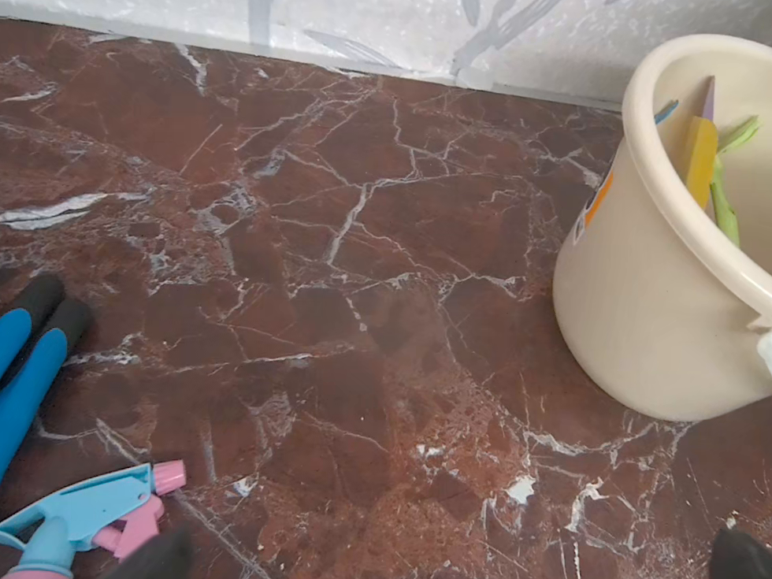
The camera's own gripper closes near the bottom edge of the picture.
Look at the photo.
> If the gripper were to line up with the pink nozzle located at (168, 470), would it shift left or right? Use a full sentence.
Compared with the jaws, the pink nozzle located at (168, 470) is off to the left.
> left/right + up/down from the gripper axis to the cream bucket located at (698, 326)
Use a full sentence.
The alignment correction needed for the cream bucket located at (698, 326) in the gripper's own frame is 138 mm to the right and 73 mm down.
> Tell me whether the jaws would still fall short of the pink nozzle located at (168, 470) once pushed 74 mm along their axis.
Yes.
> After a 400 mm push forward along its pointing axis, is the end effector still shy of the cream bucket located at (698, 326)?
No.
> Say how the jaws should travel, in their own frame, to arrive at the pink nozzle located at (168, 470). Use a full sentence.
The fingertips will meet the pink nozzle located at (168, 470) after a gripper-frame move of 152 mm to the left, 139 mm down and 147 mm forward.
